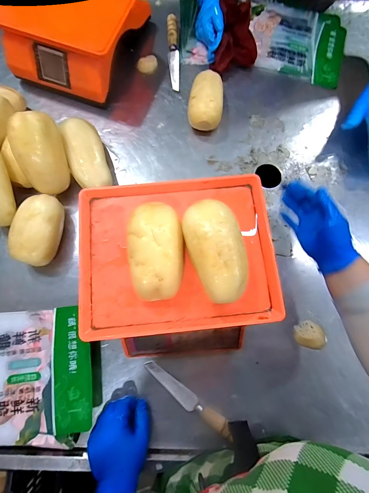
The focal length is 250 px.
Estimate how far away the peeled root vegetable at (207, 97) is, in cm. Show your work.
Edge pixels: (208, 69), (203, 131)
Physical size across the view ≈ 14.2 cm
Size in pixels = √((208 - 203)² + (131 - 69)²) = 62 px
Distance from the camera = focal length × physical size / size in pixels = 250 × 14.2 / 62 = 57.3 cm
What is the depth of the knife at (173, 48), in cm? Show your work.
Edge pixels: (171, 13), (175, 91)
Physical size across the view ≈ 19.3 cm
Size in pixels = √((175 - 171)² + (91 - 13)²) = 78 px
Distance from the camera = focal length × physical size / size in pixels = 250 × 19.3 / 78 = 61.9 cm
